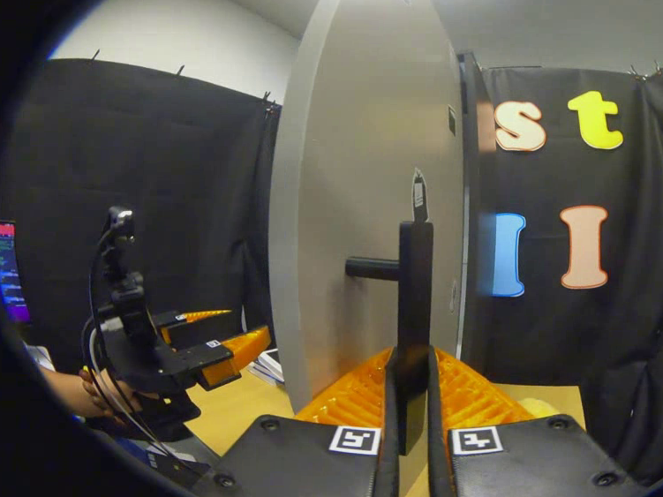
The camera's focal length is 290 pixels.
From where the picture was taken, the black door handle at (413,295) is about 12 cm away.
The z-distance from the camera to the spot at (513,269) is 68 cm.
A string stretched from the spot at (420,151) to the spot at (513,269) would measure 67 cm.
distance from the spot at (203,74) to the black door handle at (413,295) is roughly 225 cm
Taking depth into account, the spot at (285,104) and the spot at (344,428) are 14 cm apart.
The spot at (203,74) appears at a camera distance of 152 cm.
